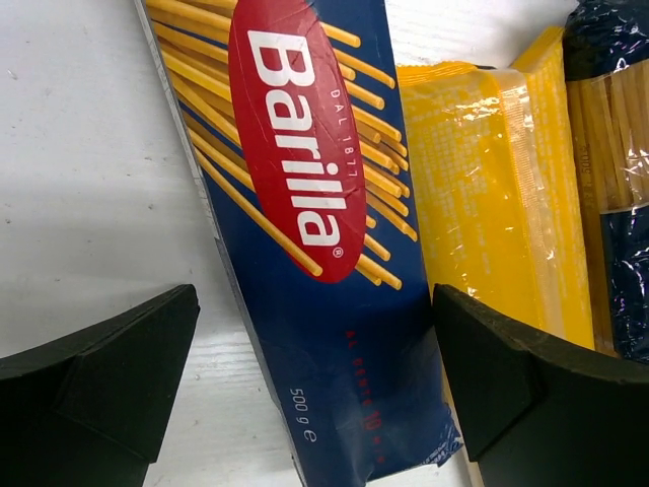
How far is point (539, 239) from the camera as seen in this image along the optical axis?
0.520 feet

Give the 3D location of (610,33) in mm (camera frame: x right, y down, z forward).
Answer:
(103, -78, 143)

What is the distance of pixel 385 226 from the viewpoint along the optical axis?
115mm

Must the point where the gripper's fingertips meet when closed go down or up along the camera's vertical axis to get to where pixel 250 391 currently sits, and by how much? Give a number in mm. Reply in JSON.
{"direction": "down", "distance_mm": 44}

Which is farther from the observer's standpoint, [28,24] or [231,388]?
[231,388]

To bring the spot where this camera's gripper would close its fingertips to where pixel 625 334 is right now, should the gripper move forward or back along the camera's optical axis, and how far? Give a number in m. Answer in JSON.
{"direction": "forward", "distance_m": 0.039}

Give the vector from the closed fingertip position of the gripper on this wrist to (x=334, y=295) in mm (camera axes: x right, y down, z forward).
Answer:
(8, -3, -35)

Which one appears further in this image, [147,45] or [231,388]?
[231,388]

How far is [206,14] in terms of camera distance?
0.093 meters

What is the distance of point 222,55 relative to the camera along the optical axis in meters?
0.095

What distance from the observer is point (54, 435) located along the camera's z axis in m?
0.074

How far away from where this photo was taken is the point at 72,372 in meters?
0.079

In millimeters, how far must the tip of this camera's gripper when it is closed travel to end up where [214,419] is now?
71

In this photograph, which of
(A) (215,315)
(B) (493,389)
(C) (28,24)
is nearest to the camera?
(B) (493,389)

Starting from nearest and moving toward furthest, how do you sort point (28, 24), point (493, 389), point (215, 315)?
point (493, 389)
point (28, 24)
point (215, 315)

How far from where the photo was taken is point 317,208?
10.8 cm

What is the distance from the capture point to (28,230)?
13.1cm

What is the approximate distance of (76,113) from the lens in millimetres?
127

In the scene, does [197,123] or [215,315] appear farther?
[215,315]

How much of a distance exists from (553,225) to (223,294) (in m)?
0.134

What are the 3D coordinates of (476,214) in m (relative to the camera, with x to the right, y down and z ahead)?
(0.056, -0.013, 0.148)

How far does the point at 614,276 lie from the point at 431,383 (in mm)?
110

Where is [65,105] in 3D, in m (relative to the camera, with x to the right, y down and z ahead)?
(-0.084, -0.046, 0.126)

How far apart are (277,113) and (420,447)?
11.8 cm

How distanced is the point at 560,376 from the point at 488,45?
0.145 metres

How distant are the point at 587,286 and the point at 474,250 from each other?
67 mm

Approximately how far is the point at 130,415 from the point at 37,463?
3.1 centimetres
